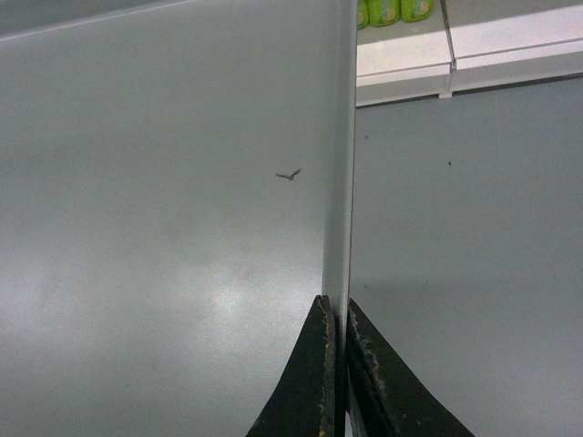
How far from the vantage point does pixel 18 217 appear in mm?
149

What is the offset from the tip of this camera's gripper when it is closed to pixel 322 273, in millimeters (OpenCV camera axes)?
(-2, -8, 10)

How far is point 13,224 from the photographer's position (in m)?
0.15

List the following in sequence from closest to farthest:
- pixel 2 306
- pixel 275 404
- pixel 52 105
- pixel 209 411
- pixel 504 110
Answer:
pixel 275 404
pixel 209 411
pixel 2 306
pixel 52 105
pixel 504 110

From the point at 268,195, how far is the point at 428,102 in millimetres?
1170

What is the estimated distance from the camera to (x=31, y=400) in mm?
119

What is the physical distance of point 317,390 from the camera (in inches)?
2.62

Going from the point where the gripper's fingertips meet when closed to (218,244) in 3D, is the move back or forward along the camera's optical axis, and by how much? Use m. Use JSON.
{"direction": "forward", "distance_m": 0.022}

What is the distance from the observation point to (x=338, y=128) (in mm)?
129

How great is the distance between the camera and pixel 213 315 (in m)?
0.11

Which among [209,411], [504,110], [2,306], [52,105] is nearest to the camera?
[209,411]

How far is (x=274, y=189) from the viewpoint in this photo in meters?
0.13

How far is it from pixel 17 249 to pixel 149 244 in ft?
0.19

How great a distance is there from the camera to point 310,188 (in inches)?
4.88

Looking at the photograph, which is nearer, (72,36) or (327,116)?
(327,116)

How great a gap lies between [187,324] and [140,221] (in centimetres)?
4.5

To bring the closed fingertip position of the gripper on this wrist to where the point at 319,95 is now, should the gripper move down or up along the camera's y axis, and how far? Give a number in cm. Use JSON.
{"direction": "up", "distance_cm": 7.2}

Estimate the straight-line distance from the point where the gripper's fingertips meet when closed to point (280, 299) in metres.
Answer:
0.02

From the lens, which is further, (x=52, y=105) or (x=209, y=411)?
(x=52, y=105)

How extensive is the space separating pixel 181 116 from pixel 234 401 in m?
0.11

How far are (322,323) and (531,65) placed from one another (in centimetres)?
124.4

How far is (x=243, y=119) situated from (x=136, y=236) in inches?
2.34

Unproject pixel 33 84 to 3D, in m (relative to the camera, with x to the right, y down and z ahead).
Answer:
(-0.134, -0.071, 0.184)

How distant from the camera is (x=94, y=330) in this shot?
121mm

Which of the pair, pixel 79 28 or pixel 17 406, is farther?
pixel 79 28

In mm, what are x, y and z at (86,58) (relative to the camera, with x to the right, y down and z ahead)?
(-104, -82, 177)

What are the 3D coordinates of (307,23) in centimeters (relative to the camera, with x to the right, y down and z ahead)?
(0.4, -8.5, 15.3)
